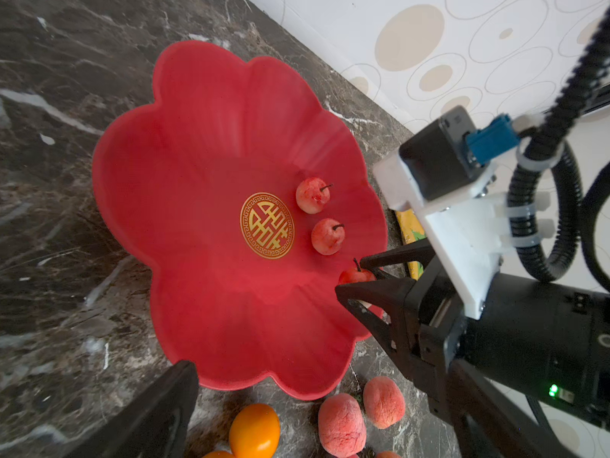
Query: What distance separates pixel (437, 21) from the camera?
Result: Its depth is about 36.5 centimeters.
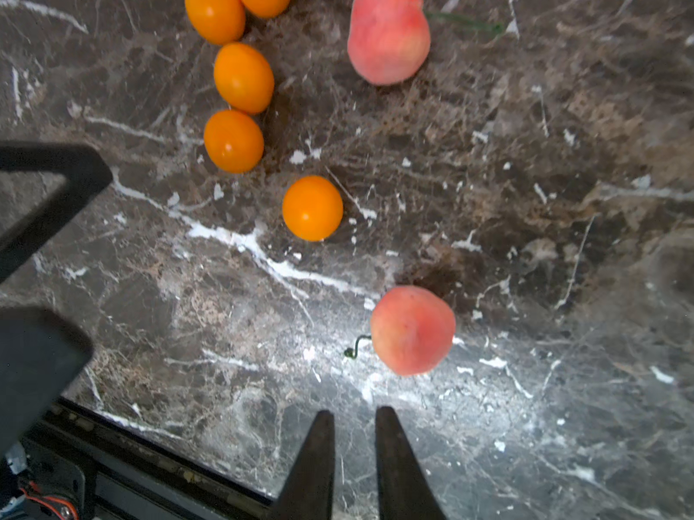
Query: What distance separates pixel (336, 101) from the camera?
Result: Its depth is about 17.4 centimeters.
